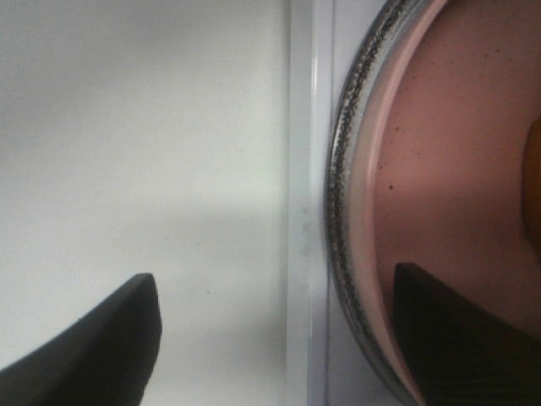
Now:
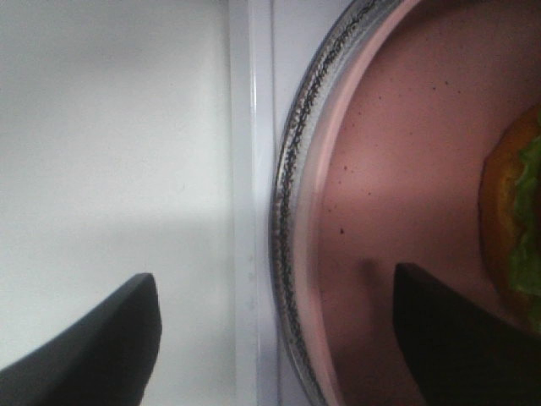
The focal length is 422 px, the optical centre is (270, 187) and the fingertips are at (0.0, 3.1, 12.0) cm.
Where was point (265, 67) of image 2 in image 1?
[326, 33]
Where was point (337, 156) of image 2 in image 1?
[392, 120]
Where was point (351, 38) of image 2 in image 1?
[408, 6]
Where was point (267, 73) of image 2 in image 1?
[328, 39]
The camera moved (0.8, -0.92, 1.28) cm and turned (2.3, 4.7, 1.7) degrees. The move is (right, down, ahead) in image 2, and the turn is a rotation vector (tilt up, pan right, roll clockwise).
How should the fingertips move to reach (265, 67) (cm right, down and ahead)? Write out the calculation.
Same point in image 1: (326, 33)
Lens distortion: small
Without the rotation = (326, 33) rotated by (-2.3, -4.7, -1.7) degrees = (286, 52)
Shift in x = 286 - 265 = 21 px
Pixels from centre = 286 - 270 = 16 px
Depth = (focal length * move right - pixels from centre * move ahead) / shift = (422 * 0.8 - 16 * 1.28) / 21 = (337.6 - 20.48) / 21 = 317.12 / 21 = 15.1 cm
Right of the camera = (x - centre x) * depth / focal length = (265 - 270) * 15.1 / 422 = -0.2 cm
Down from the camera = (y - centre y) * depth / focal length = (67 - 187) * 15.1 / 422 = -4.3 cm
Offset = (right, down, depth) - fingertips = (-0.2, -4.3, 15.1) - (0.0, 3.1, 12.0) = (-0.2, -7.4, 3.1) cm
Between the fingers? no
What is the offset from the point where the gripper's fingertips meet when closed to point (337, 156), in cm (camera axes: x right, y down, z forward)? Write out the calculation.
Same point in image 1: (392, 120)
Lens distortion: small
Without the rotation = (392, 120) rotated by (-2.3, -4.7, -1.7) degrees = (353, 135)
Shift in y = 135 - 156 = -21 px
Pixels from centre = 135 - 187 = -52 px
Depth = (focal length * move down - pixels from centre * move ahead) / shift = (422 * (-0.92) - (-52) * 1.28) / (-21) = (-388.24 - (-66.56)) / (-21) = -321.68 / (-21) = 15.3 cm
Right of the camera = (x - centre x) * depth / focal length = (337 - 270) * 15.3 / 422 = 2.4 cm
Down from the camera = (y - centre y) * depth / focal length = (156 - 187) * 15.3 / 422 = -1.1 cm
Offset = (right, down, depth) - fingertips = (2.4, -1.1, 15.3) - (0.0, 3.1, 12.0) = (2.4, -4.2, 3.3) cm
Between the fingers? no
